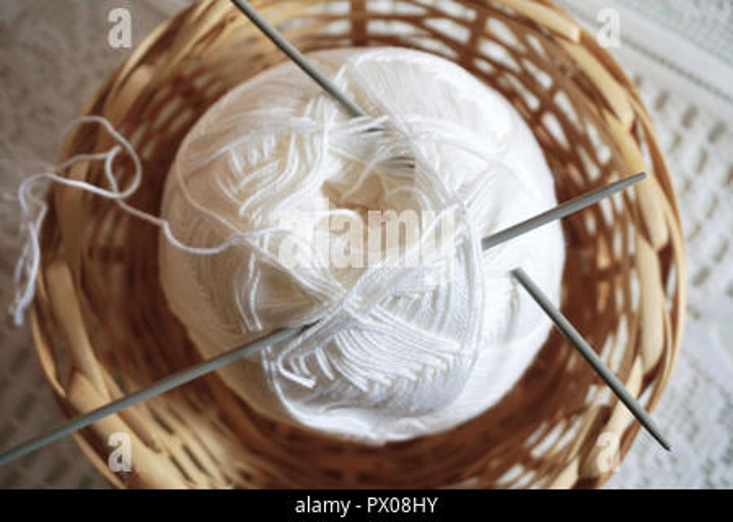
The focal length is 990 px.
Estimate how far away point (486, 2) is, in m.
0.300
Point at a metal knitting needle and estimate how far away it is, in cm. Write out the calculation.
Pixel: (590, 356)
Edge pixels: (515, 269), (670, 449)
Size in pixels = sqrt((670 - 515)^2 + (449 - 269)^2) = 238 px
Actual size ≈ 6.1 cm
Distance = focal length * actual size / size in pixels = 990 * 6.1 / 238 = 25.4 cm
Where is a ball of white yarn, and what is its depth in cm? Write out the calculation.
Pixel: (368, 310)
Edge pixels: (219, 101), (509, 389)
Size in pixels = sqrt((509 - 219)^2 + (389 - 101)^2) = 409 px
Actual size ≈ 11.2 cm
Distance = focal length * actual size / size in pixels = 990 * 11.2 / 409 = 27.1 cm
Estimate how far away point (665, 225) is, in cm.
27.7
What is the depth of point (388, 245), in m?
0.262
